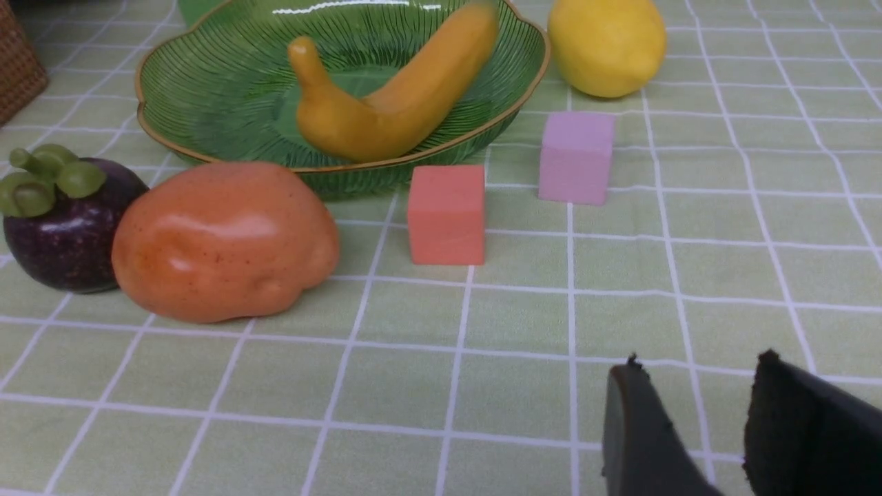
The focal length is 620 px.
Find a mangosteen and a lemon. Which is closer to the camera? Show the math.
Mangosteen: at (69, 195), depth ≈ 27.8 cm
Lemon: at (608, 36), depth ≈ 38.2 cm
Comparison: 27.8 < 38.2
Answer: mangosteen
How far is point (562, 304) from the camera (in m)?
0.281
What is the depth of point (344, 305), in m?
0.289
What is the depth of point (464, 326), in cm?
27.5
